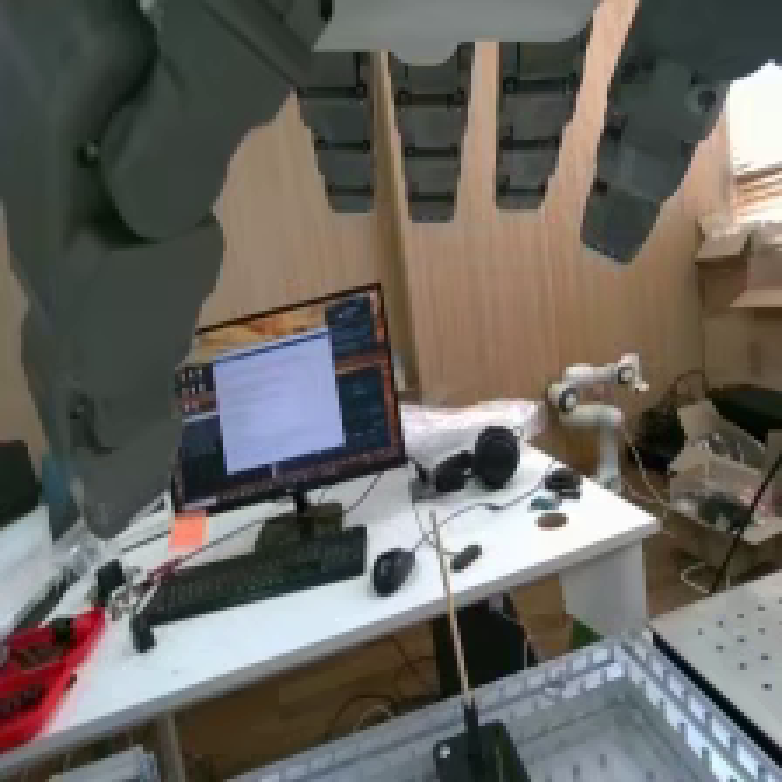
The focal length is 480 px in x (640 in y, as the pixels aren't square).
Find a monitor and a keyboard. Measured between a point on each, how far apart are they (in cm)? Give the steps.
Monitor: pixel (291, 399), depth ≈ 108.0 cm
Keyboard: pixel (288, 567), depth ≈ 93.7 cm
Difference in the image plane ≈ 24.7 cm
Depth difference = 108.0 − 93.7 = 14.3 cm
Total distance = √(difference in the image plane² + depth difference²) = √(24.7² + 14.3²) = 28.5 cm
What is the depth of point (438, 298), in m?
2.507
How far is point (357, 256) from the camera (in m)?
2.633
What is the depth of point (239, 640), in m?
0.780
